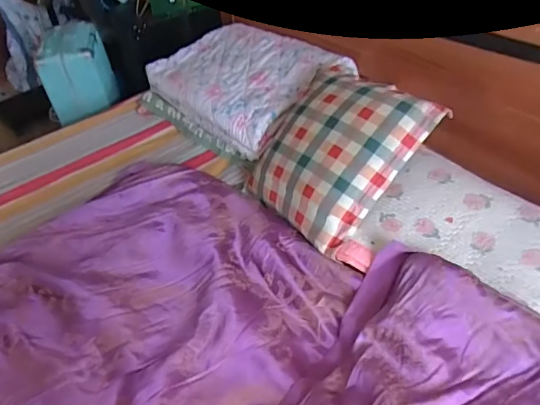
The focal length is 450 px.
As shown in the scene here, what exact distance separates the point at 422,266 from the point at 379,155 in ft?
0.879

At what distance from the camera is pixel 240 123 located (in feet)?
4.332

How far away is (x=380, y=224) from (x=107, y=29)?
1.729 m

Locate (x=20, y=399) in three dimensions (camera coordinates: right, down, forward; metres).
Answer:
(-0.472, 0.373, 0.858)

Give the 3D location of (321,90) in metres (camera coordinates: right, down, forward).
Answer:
(0.135, -0.293, 1.187)

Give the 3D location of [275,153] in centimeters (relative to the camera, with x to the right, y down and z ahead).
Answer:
(1.5, -12.8, 117.6)

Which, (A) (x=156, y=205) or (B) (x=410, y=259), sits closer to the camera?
(B) (x=410, y=259)

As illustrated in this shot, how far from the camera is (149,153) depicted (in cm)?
154.4

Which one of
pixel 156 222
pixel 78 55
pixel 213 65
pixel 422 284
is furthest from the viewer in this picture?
pixel 78 55

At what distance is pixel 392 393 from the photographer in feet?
2.545

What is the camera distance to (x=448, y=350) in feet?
2.627

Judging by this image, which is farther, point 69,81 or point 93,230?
point 69,81

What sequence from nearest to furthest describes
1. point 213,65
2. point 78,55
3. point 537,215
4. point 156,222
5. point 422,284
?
point 422,284, point 537,215, point 156,222, point 213,65, point 78,55

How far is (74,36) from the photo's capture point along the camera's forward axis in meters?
2.022

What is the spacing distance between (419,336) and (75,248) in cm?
85.5

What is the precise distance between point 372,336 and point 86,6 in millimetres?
2018

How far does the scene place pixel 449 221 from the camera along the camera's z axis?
3.250 feet

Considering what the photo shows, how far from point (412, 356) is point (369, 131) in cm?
48.8

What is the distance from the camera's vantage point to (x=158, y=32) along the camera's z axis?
1.806m

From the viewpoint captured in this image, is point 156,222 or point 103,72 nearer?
point 156,222

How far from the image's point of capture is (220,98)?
1383 millimetres

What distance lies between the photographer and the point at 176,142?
62.57 inches

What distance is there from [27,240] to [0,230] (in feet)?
0.401
